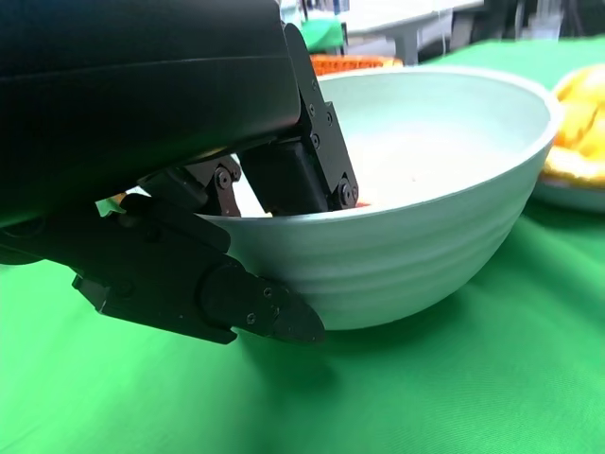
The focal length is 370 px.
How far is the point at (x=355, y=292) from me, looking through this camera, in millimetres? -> 148
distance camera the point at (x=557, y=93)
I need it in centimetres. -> 27.9
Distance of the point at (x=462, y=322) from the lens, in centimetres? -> 18.8
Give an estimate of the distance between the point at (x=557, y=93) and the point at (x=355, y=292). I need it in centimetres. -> 25.1
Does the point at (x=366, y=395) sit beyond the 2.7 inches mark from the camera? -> yes
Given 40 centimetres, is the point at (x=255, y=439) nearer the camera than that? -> yes
